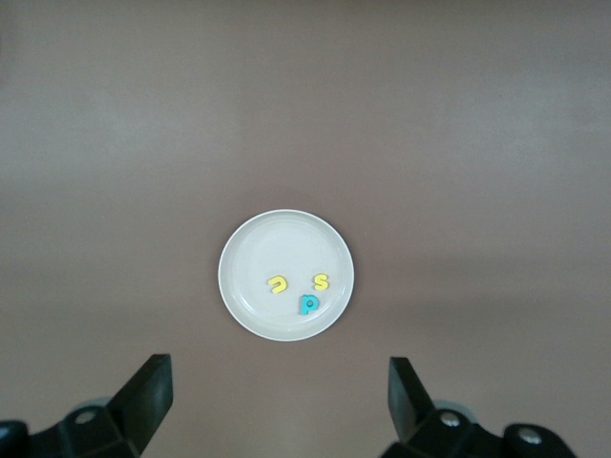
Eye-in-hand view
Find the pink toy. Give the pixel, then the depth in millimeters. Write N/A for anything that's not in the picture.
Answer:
N/A
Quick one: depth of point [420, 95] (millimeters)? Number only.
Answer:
526
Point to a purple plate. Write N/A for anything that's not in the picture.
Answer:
N/A
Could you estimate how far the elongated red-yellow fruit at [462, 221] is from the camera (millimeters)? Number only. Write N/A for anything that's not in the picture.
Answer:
N/A
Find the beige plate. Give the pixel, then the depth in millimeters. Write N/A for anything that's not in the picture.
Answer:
[259, 248], 552mm
